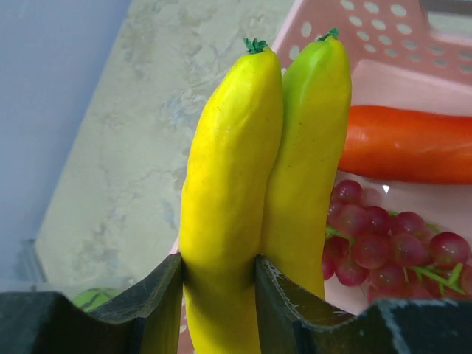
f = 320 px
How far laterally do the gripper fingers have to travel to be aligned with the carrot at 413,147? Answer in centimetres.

Right 10.7 centimetres

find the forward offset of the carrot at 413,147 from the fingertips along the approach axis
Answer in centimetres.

5.7 centimetres

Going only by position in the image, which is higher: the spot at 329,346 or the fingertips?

The fingertips

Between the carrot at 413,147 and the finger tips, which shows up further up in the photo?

The carrot at 413,147

